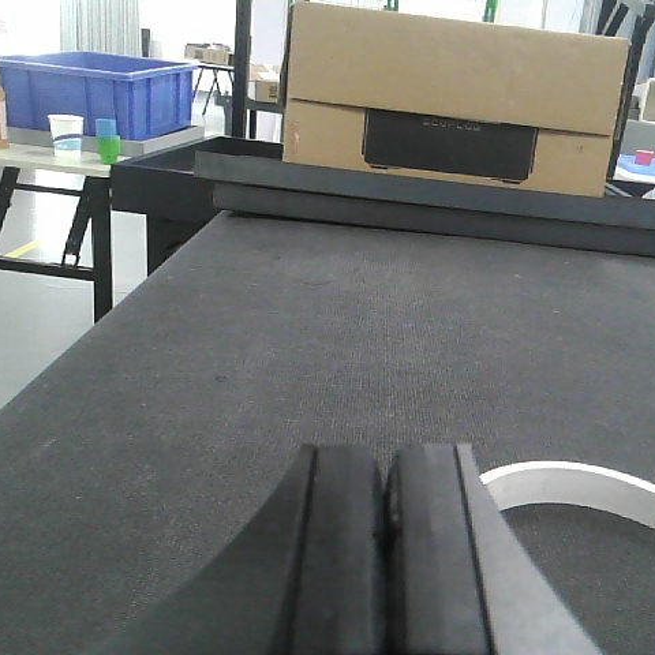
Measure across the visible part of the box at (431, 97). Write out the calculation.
Real size ≈ 45.3 cm
Edges: (284, 80), (615, 119)
Size in the image = √((615 − 284)² + (119 − 80)²) = 333 px
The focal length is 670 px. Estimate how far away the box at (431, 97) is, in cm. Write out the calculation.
Depth = focal length × real size / size in the image = 670 × 45.3 / 333 = 91.1 cm
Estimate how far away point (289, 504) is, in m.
0.09
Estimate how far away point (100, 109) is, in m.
1.40
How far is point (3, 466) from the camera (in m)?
0.37
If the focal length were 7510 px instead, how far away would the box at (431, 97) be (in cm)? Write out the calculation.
Depth = focal length × real size / size in the image = 7510 × 45.3 / 333 = 1021.6 cm
